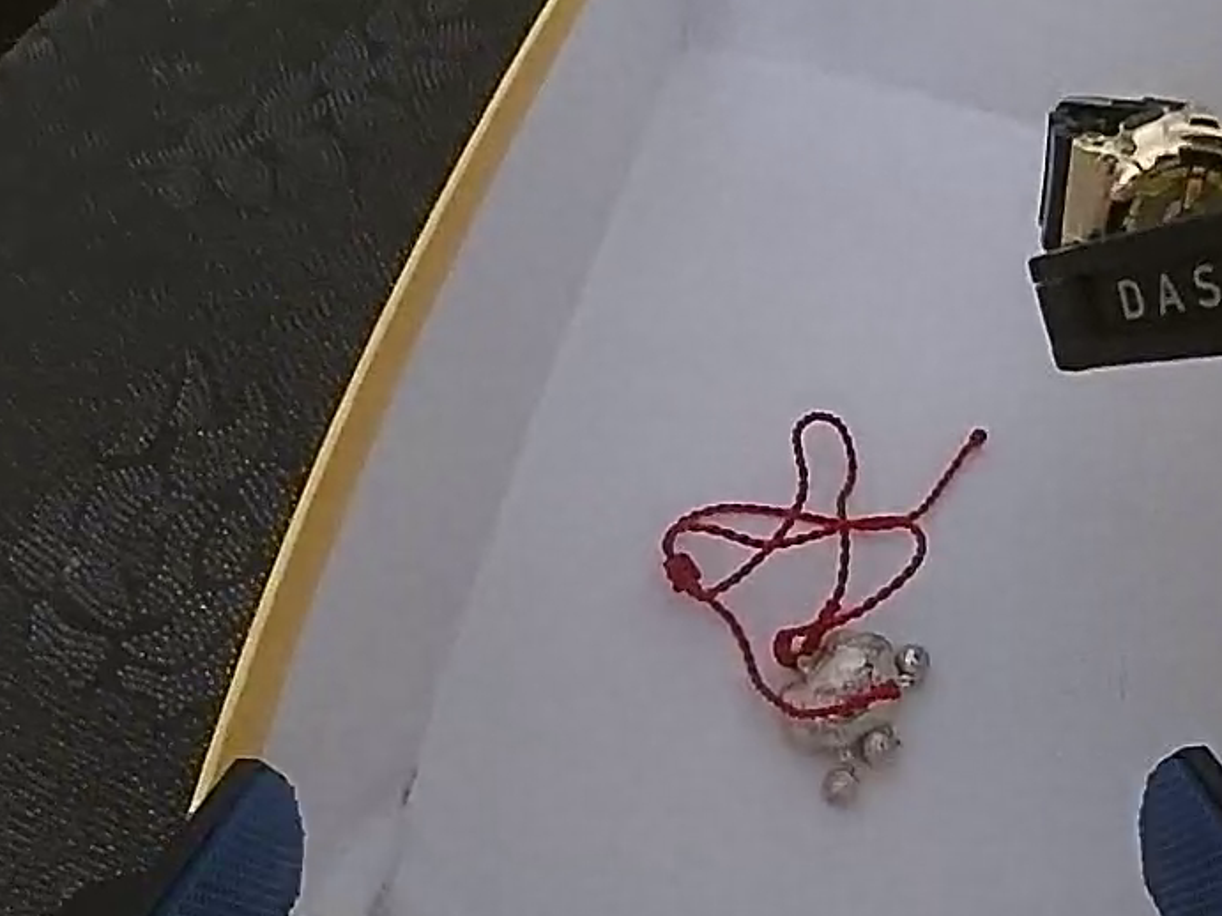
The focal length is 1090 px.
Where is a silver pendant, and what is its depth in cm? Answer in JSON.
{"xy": [847, 669], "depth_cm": 25.4}
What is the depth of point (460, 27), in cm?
36.8
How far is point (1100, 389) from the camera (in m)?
0.303
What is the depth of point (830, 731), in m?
0.246
